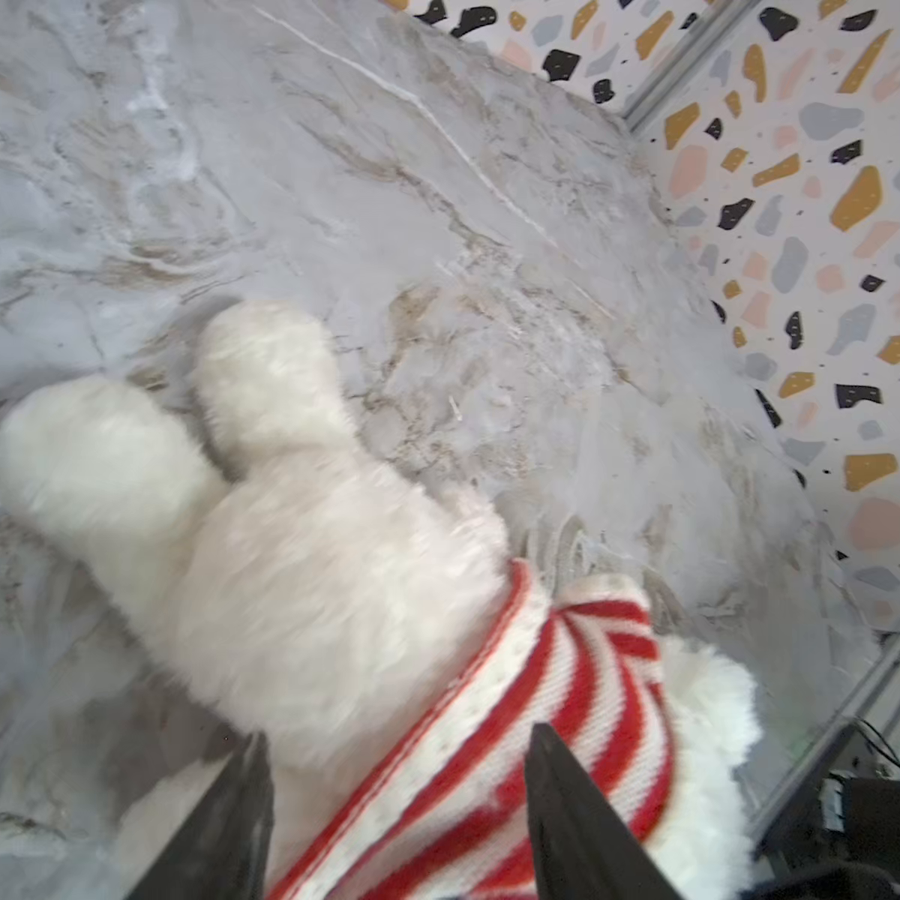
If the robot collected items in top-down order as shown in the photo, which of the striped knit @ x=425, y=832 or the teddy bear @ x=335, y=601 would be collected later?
the striped knit

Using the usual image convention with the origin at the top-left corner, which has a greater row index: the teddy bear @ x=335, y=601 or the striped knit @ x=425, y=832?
the striped knit

